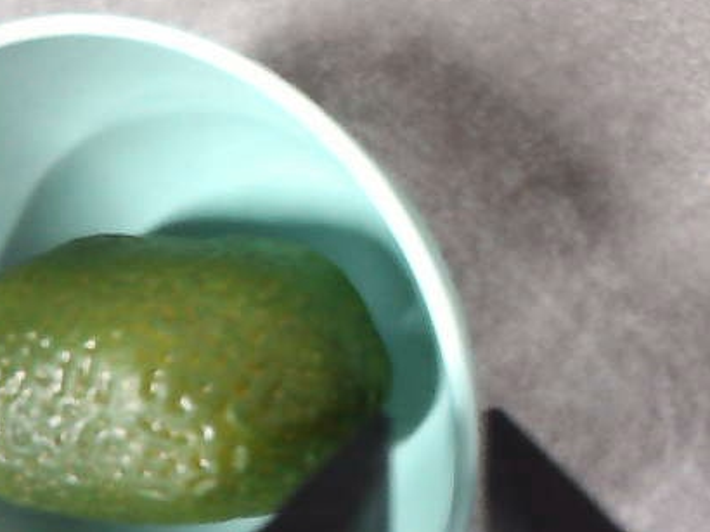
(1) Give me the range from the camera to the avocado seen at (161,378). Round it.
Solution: Around 0.12 m
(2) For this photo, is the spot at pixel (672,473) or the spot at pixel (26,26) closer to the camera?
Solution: The spot at pixel (26,26)
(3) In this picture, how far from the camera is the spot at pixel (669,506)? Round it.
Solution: Around 0.15 m
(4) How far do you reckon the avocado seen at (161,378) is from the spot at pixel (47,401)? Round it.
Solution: Around 0.02 m
